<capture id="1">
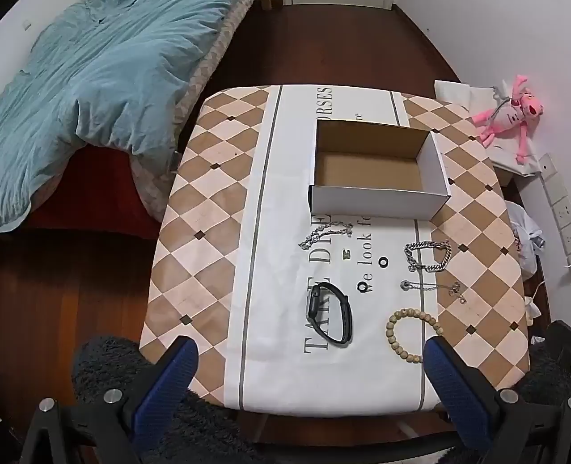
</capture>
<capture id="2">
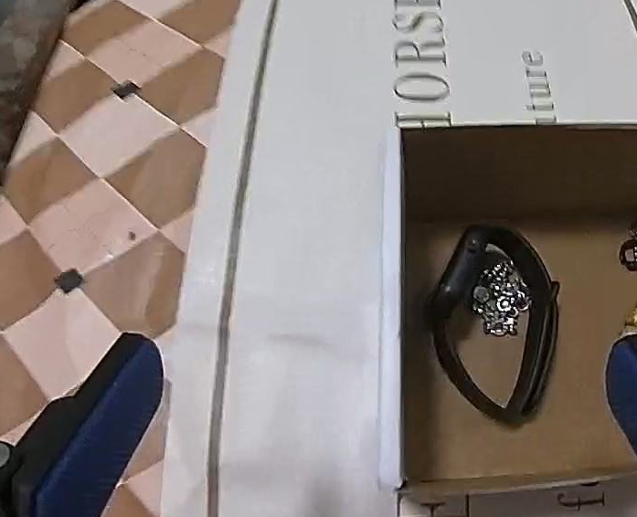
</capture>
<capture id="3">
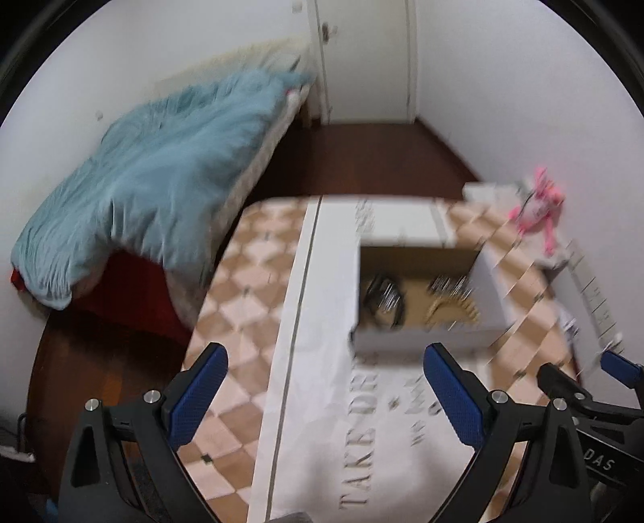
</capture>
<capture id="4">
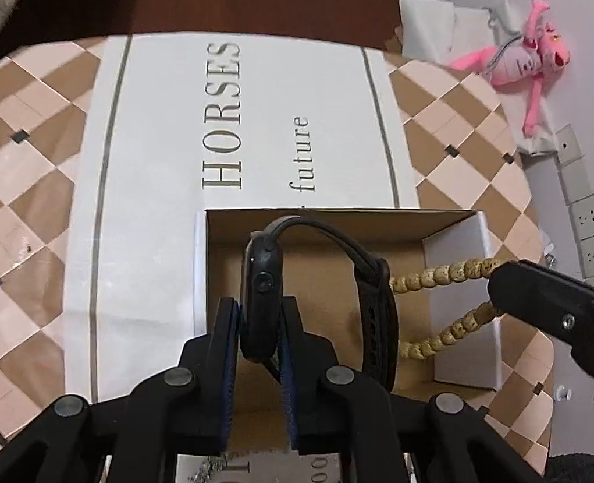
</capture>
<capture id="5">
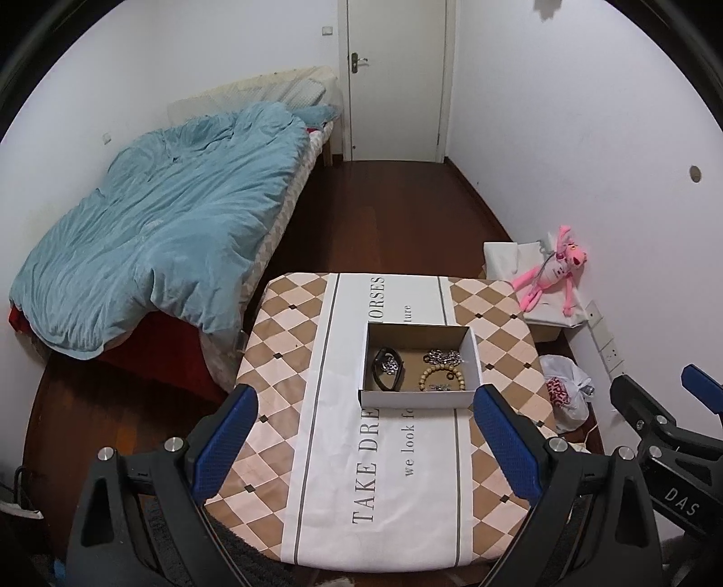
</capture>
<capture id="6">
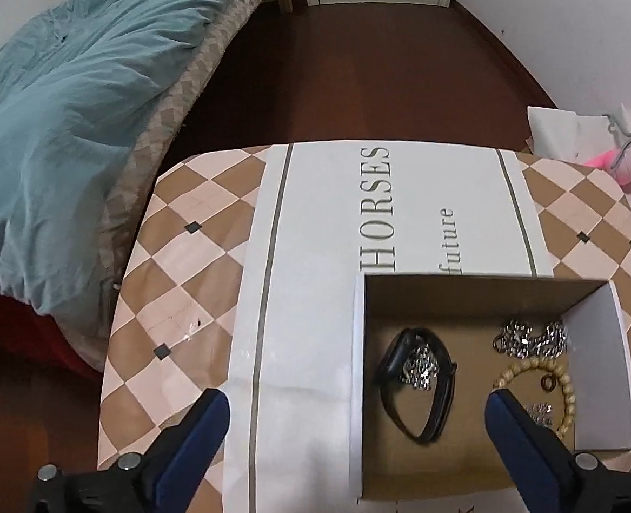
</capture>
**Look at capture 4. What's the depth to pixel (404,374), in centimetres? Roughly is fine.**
Approx. 25 cm.

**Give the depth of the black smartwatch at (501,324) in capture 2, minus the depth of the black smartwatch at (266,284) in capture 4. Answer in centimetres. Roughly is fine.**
12 cm.

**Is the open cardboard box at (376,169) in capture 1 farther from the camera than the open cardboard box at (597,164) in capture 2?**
Yes.

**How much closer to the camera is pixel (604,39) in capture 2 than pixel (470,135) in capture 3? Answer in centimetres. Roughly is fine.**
86 cm.

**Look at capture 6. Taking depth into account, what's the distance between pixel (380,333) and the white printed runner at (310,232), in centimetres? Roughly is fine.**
Approx. 11 cm.

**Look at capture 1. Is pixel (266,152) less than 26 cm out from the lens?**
No.

